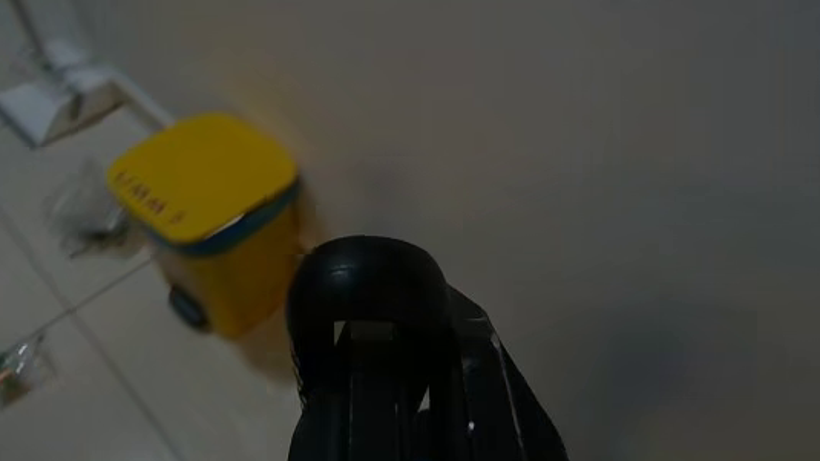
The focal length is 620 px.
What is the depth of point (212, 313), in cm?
92.7
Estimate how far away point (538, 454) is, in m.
0.070
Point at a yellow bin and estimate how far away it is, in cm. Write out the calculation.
Pixel: (216, 271)
Opposite edges: (158, 255), (296, 182)
Size in the image = sqrt((296 - 158)^2 + (255 - 182)^2) = 156 px
Real size ≈ 21.7 cm
Depth = focal length * real size / size in the image = 620 * 21.7 / 156 = 86.2 cm
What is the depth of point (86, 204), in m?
1.036
